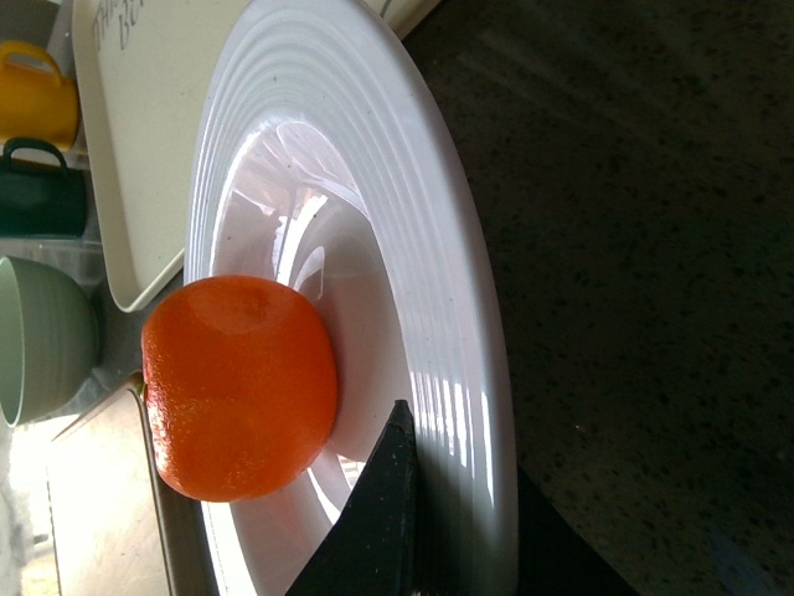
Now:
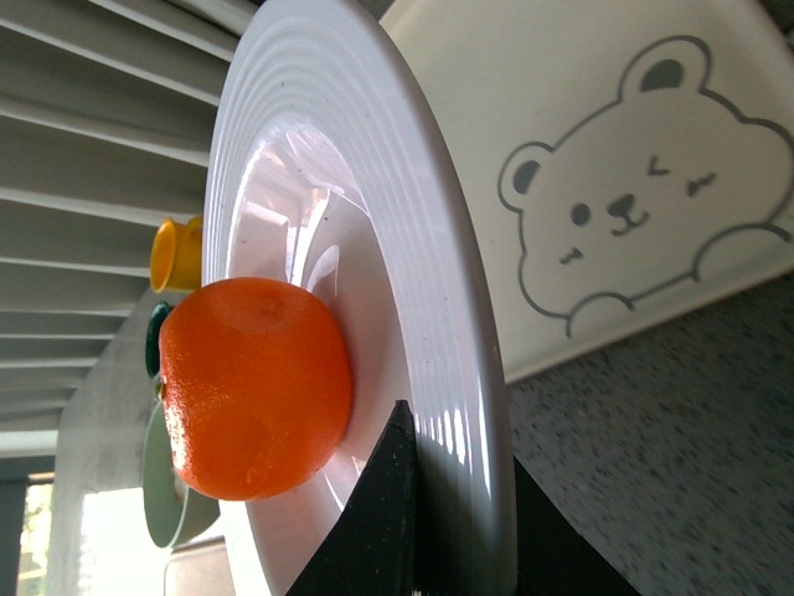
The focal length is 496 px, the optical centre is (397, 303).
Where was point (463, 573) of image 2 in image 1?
on the gripper
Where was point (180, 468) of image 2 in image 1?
moved
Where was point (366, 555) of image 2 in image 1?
on the gripper
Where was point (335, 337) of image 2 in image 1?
moved
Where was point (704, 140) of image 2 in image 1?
out of view
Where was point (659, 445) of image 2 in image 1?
hidden
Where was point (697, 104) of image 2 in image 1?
out of view
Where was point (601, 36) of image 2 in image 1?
out of view
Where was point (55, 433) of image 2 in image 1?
out of view
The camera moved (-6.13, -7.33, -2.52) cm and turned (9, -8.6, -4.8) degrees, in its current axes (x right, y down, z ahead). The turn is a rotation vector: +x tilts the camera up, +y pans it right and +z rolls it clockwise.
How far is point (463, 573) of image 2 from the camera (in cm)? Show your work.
Match in image 1: it moves with the camera, so can't triangulate
Estimated depth ≈ 6.9 cm
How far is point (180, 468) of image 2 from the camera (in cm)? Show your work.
Match in image 1: it moved, so can't triangulate
Estimated depth ≈ 14.6 cm
